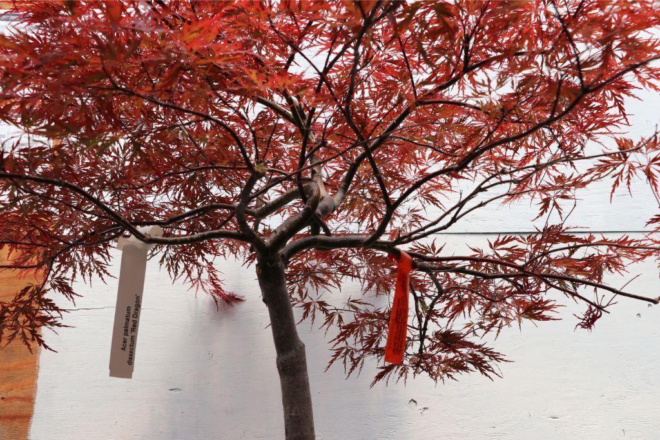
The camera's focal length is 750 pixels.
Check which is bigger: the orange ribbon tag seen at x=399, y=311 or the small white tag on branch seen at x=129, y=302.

small white tag on branch

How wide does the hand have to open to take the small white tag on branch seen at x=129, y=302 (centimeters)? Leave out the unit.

2.4

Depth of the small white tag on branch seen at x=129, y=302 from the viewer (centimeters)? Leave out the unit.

74.8

